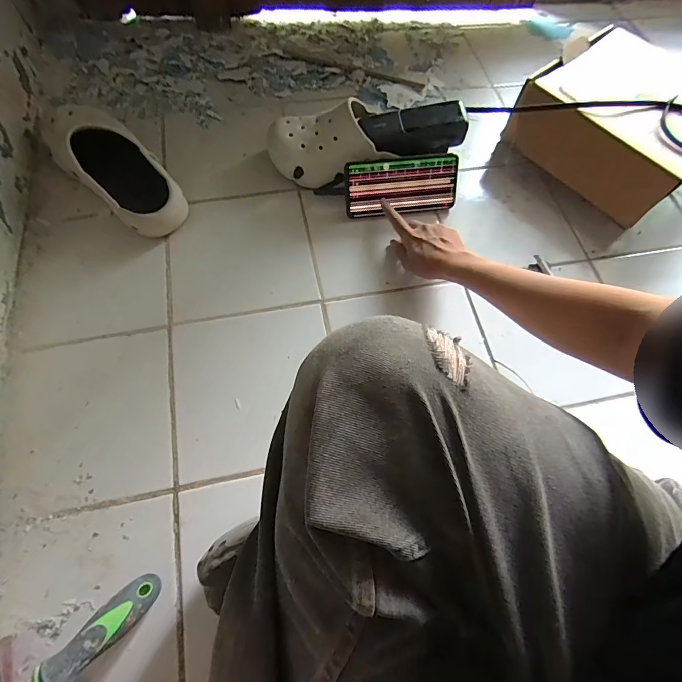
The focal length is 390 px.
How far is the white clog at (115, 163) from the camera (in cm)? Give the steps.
Edges: (48, 109), (181, 225)
Actual span parallel to the image plane ≈ 25.1 cm
Apparent span = √((181 - 48)² + (225 - 109)²) = 176 px
Depth = focal length · actual span / apparent span = 390 · 25.1 / 176 = 55.6 cm
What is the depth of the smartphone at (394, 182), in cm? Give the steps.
Edges: (345, 192), (456, 180)
Actual span parallel to the image plane ≈ 16.4 cm
Apparent span = √((456 - 345)² + (192 - 180)²) = 112 px
Depth = focal length · actual span / apparent span = 390 · 16.4 / 112 = 57.1 cm
